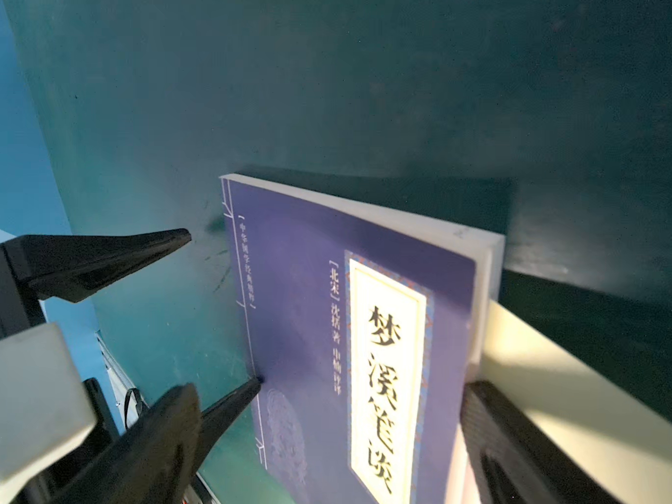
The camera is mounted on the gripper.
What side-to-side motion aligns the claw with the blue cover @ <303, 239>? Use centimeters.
The TCP must translate sideways to align with the blue cover @ <303, 239>, by 1.2 centimeters left.
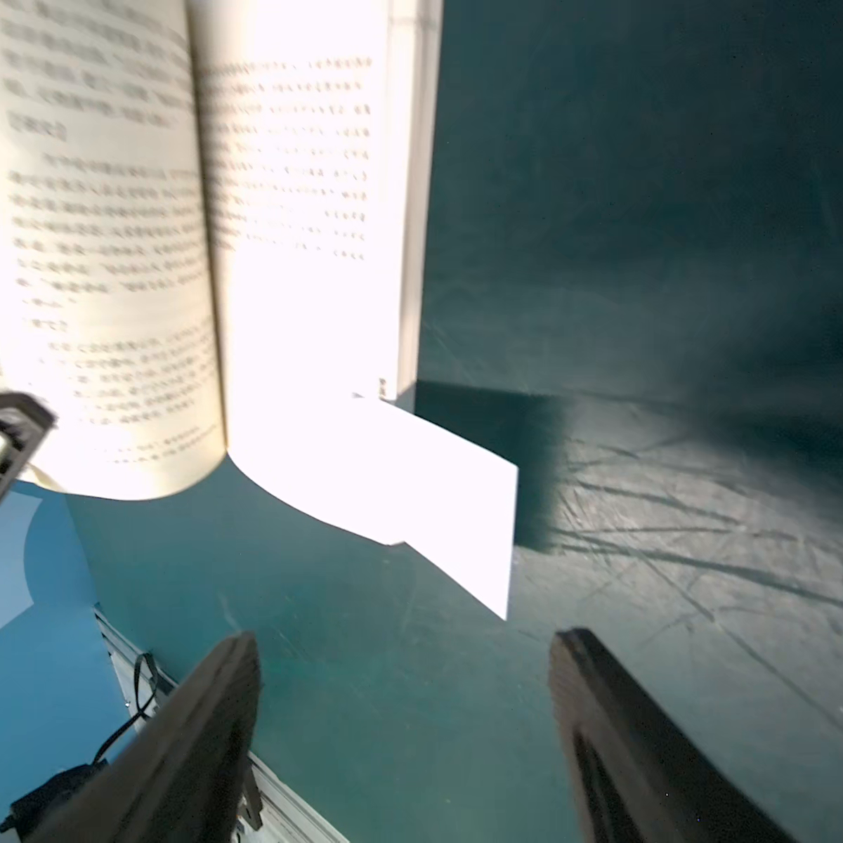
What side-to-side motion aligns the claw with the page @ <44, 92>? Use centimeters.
The TCP must translate sideways to align with the page @ <44, 92>, by 10.8 centimeters left.
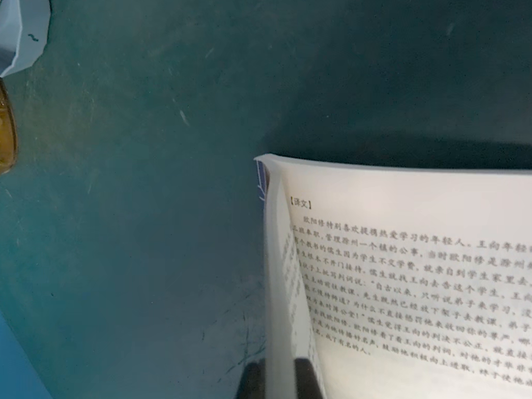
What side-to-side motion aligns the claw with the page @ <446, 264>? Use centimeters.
The TCP must translate sideways to align with the page @ <446, 264>, by 6.5 centimeters right.
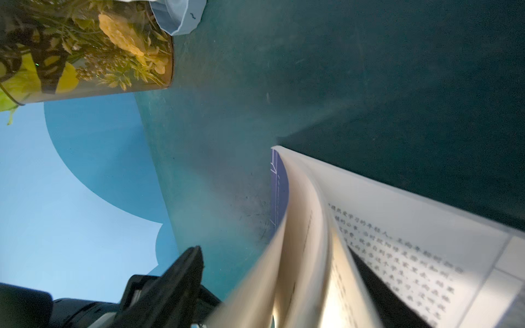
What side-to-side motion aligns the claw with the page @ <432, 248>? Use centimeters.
The TCP must translate sideways to align with the page @ <432, 248>, by 7.4 centimeters right.
